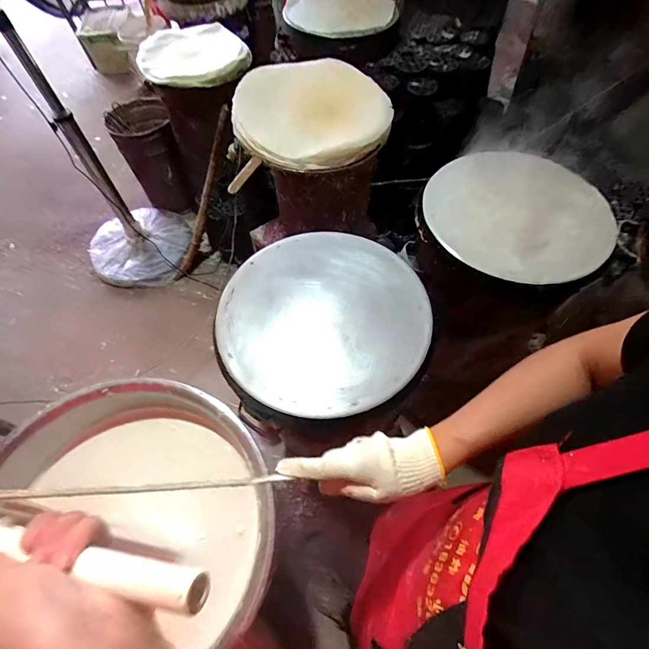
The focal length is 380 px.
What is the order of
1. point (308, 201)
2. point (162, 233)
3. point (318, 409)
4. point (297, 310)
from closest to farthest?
point (318, 409) < point (297, 310) < point (308, 201) < point (162, 233)

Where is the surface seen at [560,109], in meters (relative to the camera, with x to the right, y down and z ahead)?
(0.431, -0.393, 0.693)

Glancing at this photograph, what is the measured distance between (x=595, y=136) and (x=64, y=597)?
3.648 feet

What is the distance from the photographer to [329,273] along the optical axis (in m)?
0.69

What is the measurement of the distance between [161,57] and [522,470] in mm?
1651

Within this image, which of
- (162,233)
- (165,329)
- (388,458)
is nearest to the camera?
(388,458)

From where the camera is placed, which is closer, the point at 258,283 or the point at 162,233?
the point at 258,283

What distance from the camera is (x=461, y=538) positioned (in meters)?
0.40

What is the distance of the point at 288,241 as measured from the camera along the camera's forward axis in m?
0.76

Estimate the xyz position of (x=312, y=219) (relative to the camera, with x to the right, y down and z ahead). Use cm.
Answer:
(-3.4, -30.9, 111.6)

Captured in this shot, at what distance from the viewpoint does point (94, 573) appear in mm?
216

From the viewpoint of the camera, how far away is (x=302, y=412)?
0.58m

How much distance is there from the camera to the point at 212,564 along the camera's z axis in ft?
2.13

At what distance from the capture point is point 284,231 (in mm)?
1229

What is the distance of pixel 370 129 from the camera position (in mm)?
1080

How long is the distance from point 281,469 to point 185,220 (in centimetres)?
173.1

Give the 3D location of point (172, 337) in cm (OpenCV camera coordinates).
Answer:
(-64.5, 5.6, 160.5)

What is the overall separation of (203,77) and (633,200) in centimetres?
150.0

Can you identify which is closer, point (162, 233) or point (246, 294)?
point (246, 294)

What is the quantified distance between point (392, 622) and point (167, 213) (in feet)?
6.24

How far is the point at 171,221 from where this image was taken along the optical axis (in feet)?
6.09

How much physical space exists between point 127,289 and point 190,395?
119.5 centimetres

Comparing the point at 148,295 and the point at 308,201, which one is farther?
the point at 148,295
